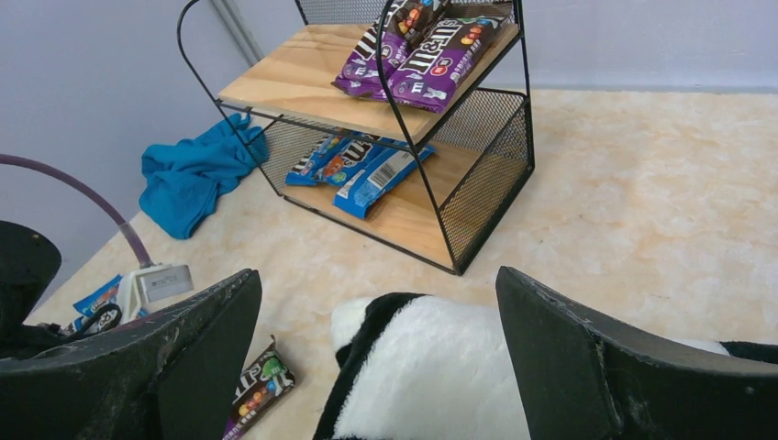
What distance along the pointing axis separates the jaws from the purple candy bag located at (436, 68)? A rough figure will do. approx. 19 centimeters
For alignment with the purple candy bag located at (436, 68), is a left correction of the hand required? no
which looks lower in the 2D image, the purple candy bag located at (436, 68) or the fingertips the fingertips
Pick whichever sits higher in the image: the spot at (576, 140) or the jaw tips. the spot at (576, 140)
